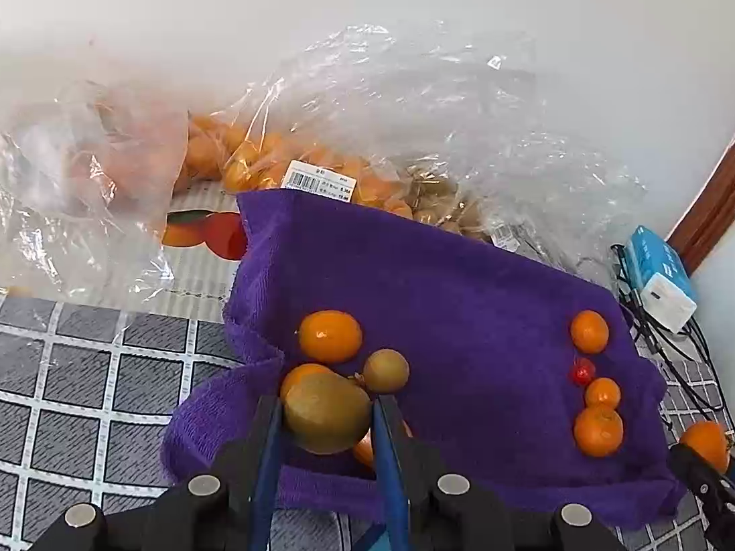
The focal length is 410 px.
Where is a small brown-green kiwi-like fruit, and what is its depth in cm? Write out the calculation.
Position in the image: (327, 412)
Opposite edges: (325, 373), (329, 454)
Span in the image = sqrt((329 - 325)^2 + (454 - 373)^2) = 81 px
Real span: about 2.3 cm
Depth = focal length * real span / span in the image = 410 * 2.3 / 81 = 11.6 cm
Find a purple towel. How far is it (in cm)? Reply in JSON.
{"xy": [476, 316], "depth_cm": 30.9}
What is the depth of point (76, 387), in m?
0.191
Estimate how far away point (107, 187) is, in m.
0.233
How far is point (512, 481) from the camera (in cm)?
22.2
